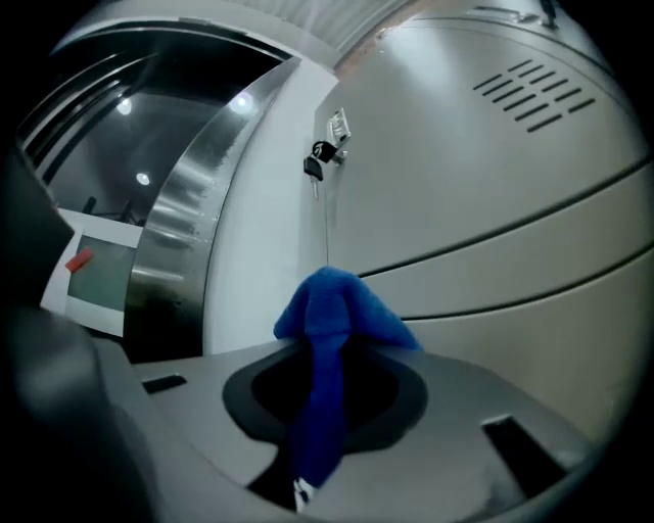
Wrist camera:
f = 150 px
Which one is less deep in the scene, the point at (422, 346) or the point at (281, 227)?
point at (422, 346)

Give the pixel coordinates of the cloth. Not visible? Then just say "can't see it".
(332, 317)

Please tell me the depth of the point at (220, 324) as seen from the camera. I need it in mm. Number only.
128

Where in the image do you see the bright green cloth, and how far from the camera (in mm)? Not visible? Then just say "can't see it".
can't see it

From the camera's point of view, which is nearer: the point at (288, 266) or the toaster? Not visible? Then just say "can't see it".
can't see it

